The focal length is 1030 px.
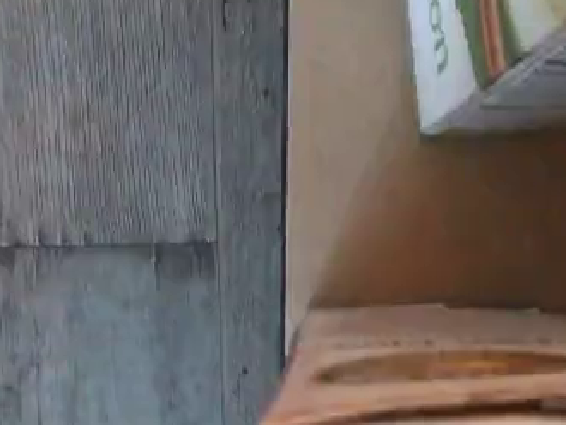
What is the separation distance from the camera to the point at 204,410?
1.218ft

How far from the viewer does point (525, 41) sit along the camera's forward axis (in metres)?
0.18

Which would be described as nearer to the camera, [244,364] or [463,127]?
[463,127]

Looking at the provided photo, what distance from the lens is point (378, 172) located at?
0.30 meters

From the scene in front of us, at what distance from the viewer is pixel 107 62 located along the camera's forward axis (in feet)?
1.24

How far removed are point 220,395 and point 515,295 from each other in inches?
4.94

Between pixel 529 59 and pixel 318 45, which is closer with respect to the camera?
pixel 529 59

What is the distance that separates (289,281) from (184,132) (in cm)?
10.0

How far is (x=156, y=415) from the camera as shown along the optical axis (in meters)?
0.37

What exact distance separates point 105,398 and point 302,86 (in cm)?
14.3

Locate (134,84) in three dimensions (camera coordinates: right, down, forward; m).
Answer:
(-0.053, -0.045, 0.378)

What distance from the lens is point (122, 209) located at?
37.6 cm

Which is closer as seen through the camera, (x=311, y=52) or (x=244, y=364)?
(x=311, y=52)

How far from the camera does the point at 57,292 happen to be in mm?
373

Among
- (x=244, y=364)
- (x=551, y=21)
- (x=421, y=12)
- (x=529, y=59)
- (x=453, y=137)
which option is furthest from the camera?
(x=244, y=364)

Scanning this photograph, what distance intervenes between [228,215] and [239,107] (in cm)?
3.9

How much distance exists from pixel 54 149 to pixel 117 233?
3.7 cm

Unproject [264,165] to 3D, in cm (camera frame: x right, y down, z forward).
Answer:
(-0.6, -1.7, 37.6)

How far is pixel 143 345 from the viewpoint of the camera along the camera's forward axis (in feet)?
1.22

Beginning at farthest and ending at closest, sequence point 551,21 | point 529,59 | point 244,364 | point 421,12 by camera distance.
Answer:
point 244,364
point 421,12
point 529,59
point 551,21

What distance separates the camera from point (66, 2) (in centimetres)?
38.0

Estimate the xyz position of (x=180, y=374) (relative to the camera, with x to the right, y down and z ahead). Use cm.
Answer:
(-3.7, 5.9, 37.2)
